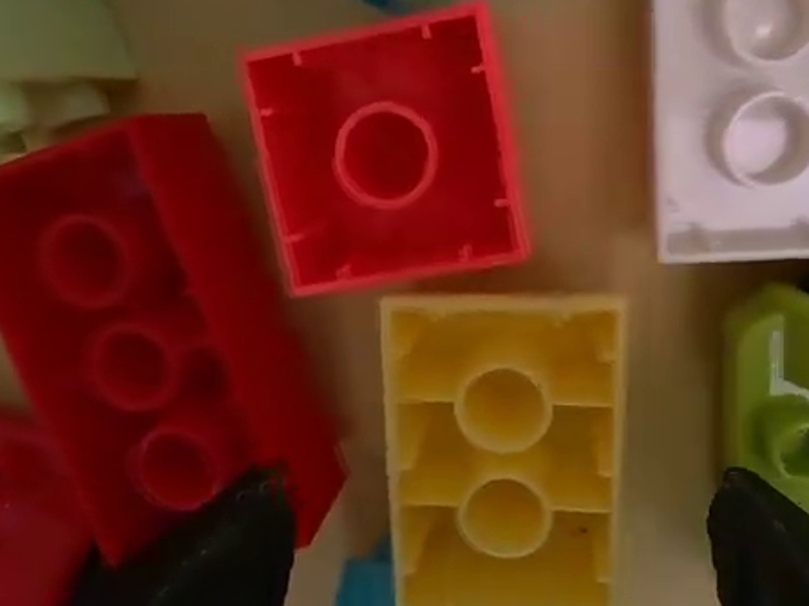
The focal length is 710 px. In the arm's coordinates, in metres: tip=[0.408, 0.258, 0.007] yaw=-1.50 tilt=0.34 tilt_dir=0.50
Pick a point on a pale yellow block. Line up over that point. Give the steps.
Pale yellow block: pixel (502, 384)
Where the gripper would land: (501, 496)
Offset right in the picture ≈ 0.000 m
Offset up in the picture ≈ 0.015 m
Picture right, in the arm's axes = (cos(yaw), sin(yaw)) = (cos(-1.50), sin(-1.50)) = (0.071, -0.997)
Picture up, in the arm's axes = (-sin(yaw), cos(yaw)) = (0.997, 0.071)
Move = offset right × picture right + offset up × picture up = 0.000 × (0.071, -0.997) + 0.015 × (0.997, 0.071) = (0.015, 0.001) m
New position = tip + move = (0.408, 0.258) + (0.015, 0.001) = (0.423, 0.259) m
Length of the move = √(0.015² + 0.001²) = 0.015 m
Lined up already (within 0.02 m)? 0.015 < 0.02, so yes
